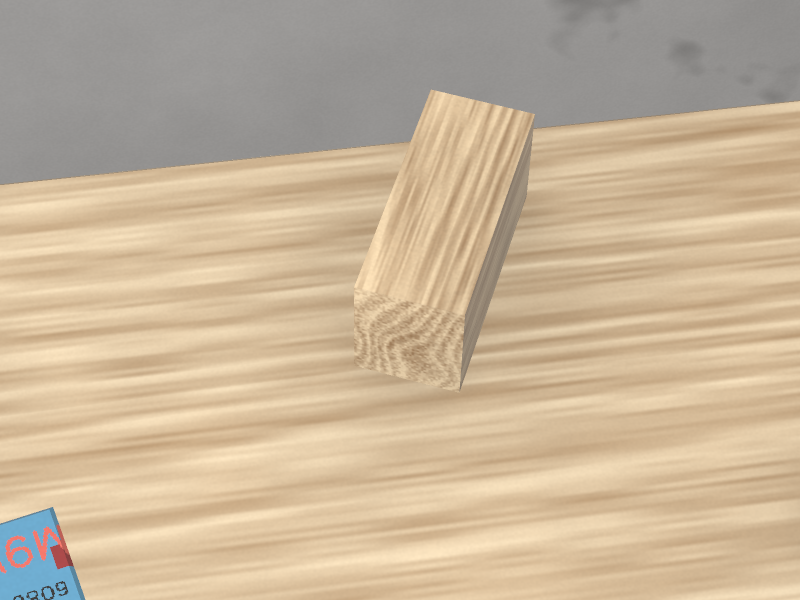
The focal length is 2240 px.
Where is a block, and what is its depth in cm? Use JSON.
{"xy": [442, 241], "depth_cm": 46.7}
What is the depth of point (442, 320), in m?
0.460
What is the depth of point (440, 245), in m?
0.467
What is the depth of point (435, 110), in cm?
48.9
